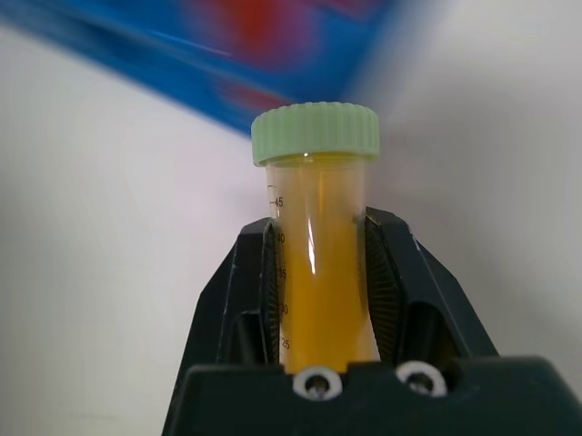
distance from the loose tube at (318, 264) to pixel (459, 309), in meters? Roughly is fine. 0.03 m
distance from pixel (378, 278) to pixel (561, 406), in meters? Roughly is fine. 0.04 m
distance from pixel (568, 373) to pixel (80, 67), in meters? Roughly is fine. 0.26 m
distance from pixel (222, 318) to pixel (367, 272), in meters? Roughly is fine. 0.04 m
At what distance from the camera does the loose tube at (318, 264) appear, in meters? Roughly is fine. 0.09 m
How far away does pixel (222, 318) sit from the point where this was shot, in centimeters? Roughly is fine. 6 cm
